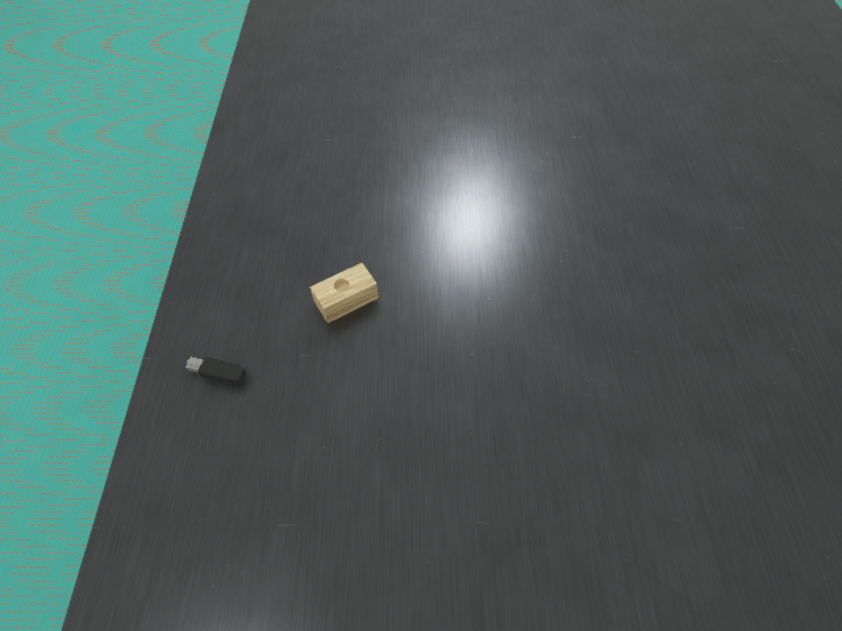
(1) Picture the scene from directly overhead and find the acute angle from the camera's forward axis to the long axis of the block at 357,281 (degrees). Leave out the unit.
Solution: 59
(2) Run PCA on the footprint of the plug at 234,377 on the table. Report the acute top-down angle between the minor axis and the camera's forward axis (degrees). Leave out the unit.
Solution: 15
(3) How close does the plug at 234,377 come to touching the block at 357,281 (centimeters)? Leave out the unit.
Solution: 9.3
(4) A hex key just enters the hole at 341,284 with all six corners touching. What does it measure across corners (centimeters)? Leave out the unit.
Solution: 1.6
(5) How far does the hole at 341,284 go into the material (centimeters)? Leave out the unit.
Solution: 0.6
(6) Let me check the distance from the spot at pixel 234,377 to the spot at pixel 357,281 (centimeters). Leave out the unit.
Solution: 15.1
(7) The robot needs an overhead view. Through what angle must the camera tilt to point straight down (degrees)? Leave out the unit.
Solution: 33
